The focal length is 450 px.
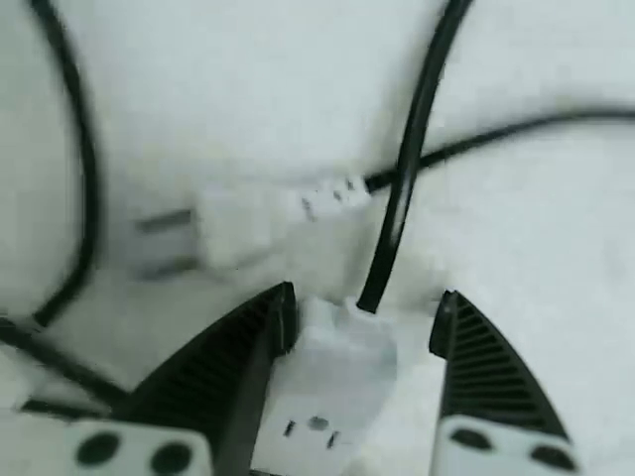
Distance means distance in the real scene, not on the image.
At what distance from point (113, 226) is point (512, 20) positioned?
0.099 metres

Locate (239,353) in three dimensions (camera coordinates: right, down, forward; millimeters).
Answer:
(-16, 27, 98)

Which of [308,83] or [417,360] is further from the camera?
[417,360]

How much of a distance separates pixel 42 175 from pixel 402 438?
13.5 centimetres

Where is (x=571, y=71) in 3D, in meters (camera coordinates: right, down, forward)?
(0.052, -0.032, 0.091)

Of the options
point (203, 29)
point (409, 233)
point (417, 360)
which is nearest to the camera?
point (203, 29)

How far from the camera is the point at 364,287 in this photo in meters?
0.116

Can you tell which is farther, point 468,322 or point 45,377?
point 45,377

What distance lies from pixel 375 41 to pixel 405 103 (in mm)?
14

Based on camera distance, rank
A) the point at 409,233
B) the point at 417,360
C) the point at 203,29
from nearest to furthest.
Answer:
1. the point at 203,29
2. the point at 409,233
3. the point at 417,360

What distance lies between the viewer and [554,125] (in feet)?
0.319

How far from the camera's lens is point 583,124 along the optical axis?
0.318ft

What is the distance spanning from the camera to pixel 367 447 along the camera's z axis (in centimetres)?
15.8

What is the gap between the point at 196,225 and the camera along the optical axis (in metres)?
0.112

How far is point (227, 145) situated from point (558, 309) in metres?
0.098

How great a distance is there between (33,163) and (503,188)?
0.357 feet

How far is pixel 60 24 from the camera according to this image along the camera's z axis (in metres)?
0.089

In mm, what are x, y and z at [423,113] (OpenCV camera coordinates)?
(23, -24, 93)

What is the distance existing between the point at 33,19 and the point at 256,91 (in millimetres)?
45

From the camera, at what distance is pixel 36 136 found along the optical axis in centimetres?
10.1

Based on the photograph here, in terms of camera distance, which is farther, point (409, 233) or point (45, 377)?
point (45, 377)

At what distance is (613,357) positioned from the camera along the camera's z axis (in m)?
0.133

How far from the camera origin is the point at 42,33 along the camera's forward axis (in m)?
0.089
